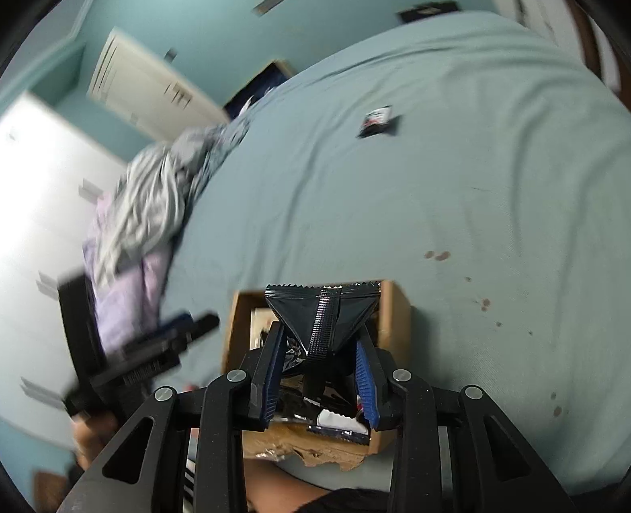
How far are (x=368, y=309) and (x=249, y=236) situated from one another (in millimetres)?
358

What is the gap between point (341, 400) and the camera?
0.101 m

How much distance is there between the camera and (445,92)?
1.019 feet

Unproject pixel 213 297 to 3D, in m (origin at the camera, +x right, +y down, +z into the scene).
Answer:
(-0.188, 0.074, 0.426)

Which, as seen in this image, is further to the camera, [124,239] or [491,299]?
[124,239]

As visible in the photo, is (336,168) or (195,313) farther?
(195,313)

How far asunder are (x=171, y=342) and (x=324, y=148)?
0.399 metres

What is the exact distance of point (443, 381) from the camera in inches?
6.92

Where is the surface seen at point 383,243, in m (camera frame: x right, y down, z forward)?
(0.077, -0.015, 0.274)

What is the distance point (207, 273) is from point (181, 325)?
32.7 cm

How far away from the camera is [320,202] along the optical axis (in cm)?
36.5

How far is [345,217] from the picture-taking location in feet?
1.066

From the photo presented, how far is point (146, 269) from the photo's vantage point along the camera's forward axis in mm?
607

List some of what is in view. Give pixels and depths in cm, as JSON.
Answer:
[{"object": "black snack packet", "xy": [323, 320], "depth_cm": 11.5}, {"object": "bed", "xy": [458, 175], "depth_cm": 24.7}, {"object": "cardboard box", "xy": [394, 312], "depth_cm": 17.3}]

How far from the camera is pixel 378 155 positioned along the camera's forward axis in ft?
1.109

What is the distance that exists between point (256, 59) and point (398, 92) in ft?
5.635

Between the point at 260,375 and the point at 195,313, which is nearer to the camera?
the point at 260,375

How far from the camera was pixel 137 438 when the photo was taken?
45 mm
